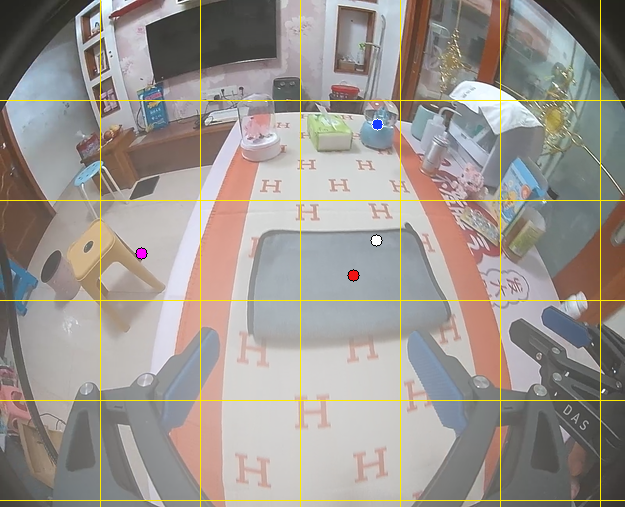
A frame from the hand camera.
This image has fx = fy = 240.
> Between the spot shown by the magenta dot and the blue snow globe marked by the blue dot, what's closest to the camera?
the blue snow globe marked by the blue dot
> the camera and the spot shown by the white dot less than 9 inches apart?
no
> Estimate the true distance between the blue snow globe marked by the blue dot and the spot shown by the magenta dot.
60.5 inches
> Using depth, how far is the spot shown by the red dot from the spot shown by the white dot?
3.5 inches
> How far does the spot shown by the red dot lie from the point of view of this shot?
14.5 inches
